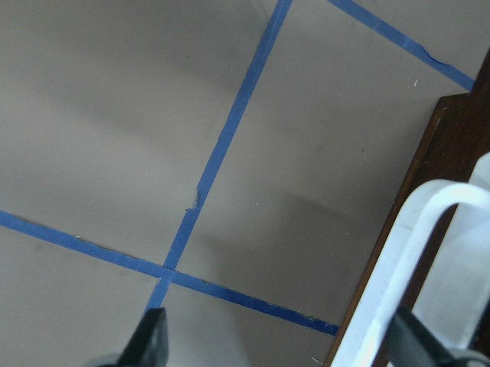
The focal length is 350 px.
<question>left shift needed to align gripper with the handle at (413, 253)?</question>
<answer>No</answer>
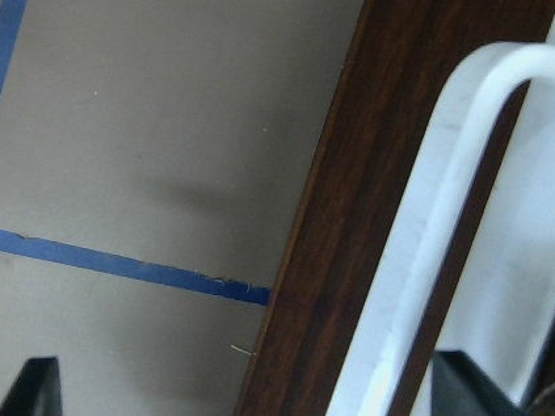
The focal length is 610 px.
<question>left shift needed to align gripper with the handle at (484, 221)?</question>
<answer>No</answer>
